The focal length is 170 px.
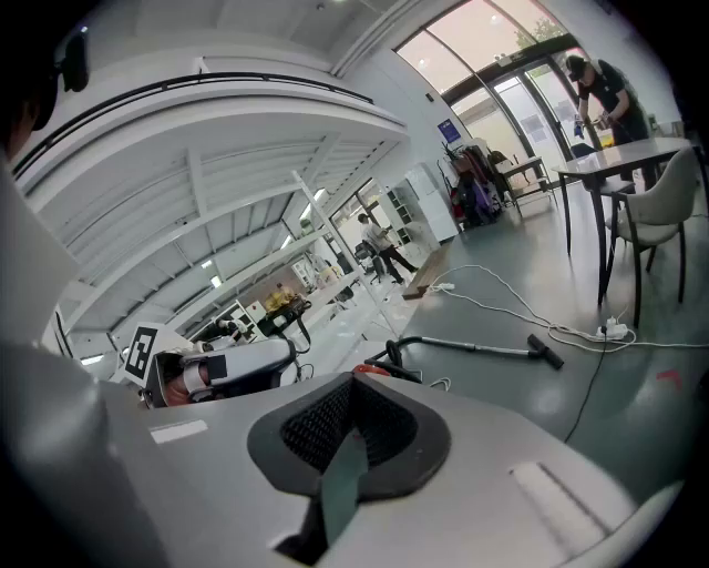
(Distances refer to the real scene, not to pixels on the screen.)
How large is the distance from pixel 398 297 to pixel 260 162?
3167mm

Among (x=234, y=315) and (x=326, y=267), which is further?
(x=234, y=315)

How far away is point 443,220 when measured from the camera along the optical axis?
326.1 centimetres

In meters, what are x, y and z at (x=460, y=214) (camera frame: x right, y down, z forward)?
(2.290, -1.607, 3.064)

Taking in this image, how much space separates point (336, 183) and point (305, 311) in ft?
15.189

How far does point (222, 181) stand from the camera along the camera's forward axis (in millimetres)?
1677

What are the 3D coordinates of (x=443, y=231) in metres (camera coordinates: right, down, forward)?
(2.026, -1.310, 3.390)

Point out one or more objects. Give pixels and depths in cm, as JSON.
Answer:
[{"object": "wand", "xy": [475, 347], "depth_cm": 90.8}]

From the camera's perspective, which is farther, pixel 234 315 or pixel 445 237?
pixel 234 315

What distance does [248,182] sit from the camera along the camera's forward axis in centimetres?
211.1

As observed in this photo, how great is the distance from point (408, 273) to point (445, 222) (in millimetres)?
1448

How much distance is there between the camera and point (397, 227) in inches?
165.29

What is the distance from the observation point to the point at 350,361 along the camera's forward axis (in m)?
1.854

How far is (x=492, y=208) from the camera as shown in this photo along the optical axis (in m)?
2.525

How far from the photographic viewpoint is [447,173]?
2.711 meters

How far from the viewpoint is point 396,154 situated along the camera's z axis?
3465mm

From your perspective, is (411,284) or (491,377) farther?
(411,284)

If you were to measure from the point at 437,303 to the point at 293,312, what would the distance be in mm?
1384
